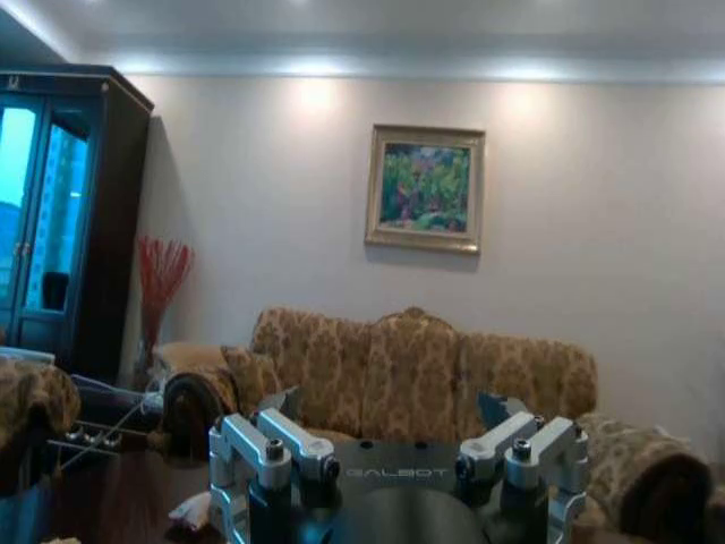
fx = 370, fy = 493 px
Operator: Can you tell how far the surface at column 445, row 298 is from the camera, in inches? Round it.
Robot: Approximately 99 in.
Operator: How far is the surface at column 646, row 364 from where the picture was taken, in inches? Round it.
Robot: Approximately 90 in.
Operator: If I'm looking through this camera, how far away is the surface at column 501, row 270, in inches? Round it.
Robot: Approximately 98 in.
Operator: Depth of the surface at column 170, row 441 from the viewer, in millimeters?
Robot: Approximately 1732 mm.
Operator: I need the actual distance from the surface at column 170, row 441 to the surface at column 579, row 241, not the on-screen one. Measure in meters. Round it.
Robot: Approximately 2.56 m.
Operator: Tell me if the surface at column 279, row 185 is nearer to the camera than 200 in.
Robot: Yes.
